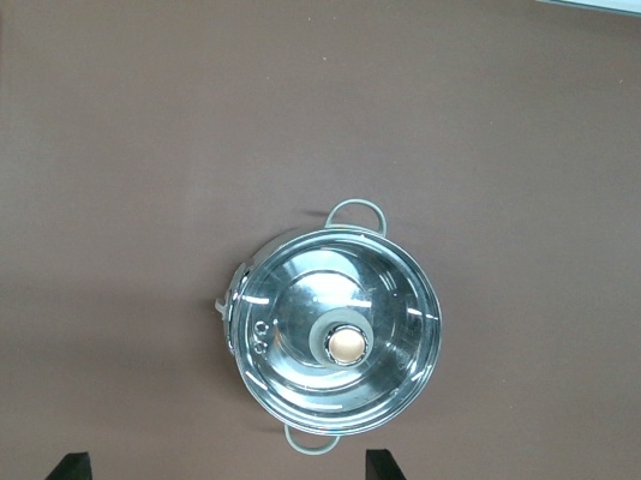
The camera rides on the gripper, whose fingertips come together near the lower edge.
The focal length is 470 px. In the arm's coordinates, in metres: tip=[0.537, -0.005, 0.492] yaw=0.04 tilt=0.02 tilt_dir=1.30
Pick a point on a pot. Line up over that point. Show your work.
Pot: pixel (335, 340)
Spot straight below the gripper: (244, 311)
Error right in the image: about 0.093 m
Error up in the image: about -0.022 m
Image right, in the arm's axes = (cos(yaw), sin(yaw)) = (cos(0.04), sin(0.04)) = (0.999, 0.040)
Image up, in the arm's axes = (-sin(yaw), cos(yaw)) = (-0.040, 0.999)
Move = error right * image right + error up * image up = 0.093 * (0.999, 0.040) + (-0.022) * (-0.040, 0.999) = (0.094, -0.018) m
Target = tip + move = (0.537, -0.005) + (0.094, -0.018) = (0.631, -0.023) m
Length of the move = sqrt(0.094^2 + (-0.018)^2) = 0.096 m
Lined up to begin with (within 0.02 m)? 0.096 >= 0.02, so no
